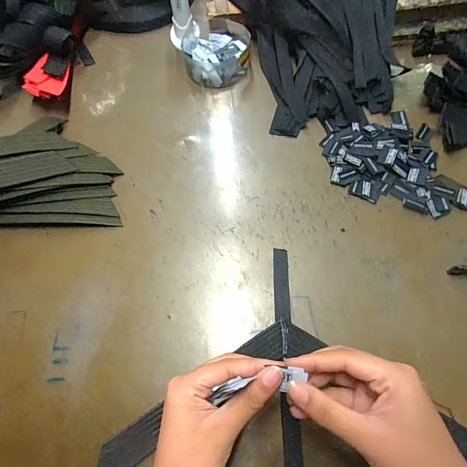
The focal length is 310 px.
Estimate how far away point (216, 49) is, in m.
0.454
